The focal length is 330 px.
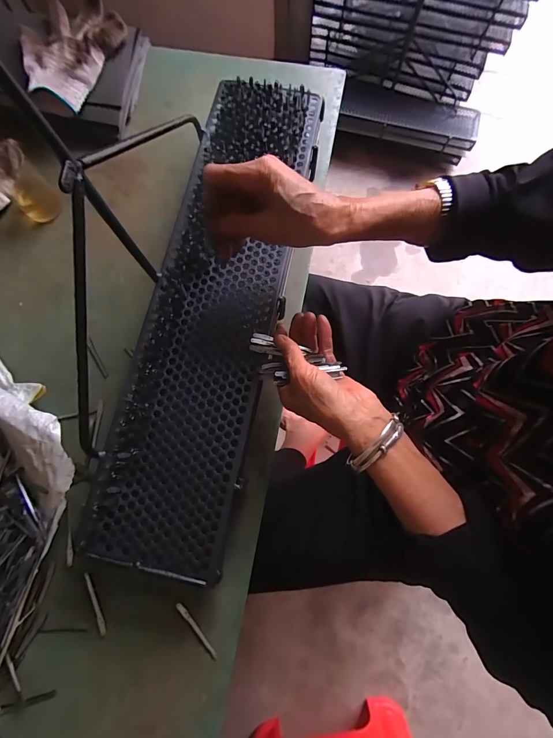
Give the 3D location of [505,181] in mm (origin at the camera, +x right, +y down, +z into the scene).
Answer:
(218, -178, 312)

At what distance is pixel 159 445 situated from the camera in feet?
1.138

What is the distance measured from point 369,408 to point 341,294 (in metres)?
0.274

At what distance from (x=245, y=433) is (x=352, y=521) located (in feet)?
0.844

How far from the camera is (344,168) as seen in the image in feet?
3.931

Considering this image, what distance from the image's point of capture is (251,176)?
265 millimetres

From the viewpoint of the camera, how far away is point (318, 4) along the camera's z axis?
104.7 cm

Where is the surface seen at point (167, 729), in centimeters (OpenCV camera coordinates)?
(-11.3, 37.3, 34.0)

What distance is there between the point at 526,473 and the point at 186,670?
0.394 meters

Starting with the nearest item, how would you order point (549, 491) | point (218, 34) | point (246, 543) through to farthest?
point (549, 491), point (246, 543), point (218, 34)

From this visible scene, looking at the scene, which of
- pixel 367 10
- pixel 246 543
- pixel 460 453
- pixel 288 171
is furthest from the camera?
pixel 367 10

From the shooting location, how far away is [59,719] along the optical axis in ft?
1.135

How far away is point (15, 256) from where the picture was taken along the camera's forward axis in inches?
18.94

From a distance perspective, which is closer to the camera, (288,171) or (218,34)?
(288,171)

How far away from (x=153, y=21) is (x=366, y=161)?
3.485 feet

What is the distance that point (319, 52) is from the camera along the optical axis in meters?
1.178

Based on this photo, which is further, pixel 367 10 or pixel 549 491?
pixel 367 10

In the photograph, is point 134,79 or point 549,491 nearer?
point 549,491

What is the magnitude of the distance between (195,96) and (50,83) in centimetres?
20.9

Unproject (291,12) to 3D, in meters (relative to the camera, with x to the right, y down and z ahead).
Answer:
(0.049, -1.147, 1.055)

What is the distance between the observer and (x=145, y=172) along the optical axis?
1.606 feet

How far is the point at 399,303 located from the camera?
1.608ft

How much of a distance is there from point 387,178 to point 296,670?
5.110ft
